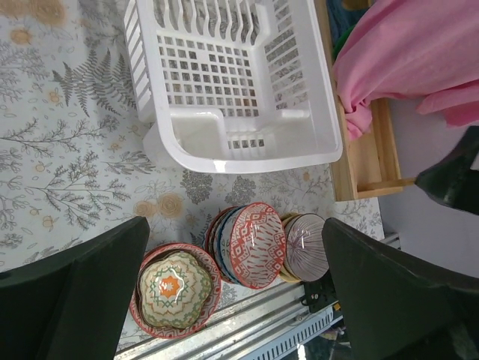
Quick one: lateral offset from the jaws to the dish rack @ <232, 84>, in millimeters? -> 12 mm left, approximately.
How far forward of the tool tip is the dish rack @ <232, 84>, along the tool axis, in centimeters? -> 40.3 cm from the fingertips.
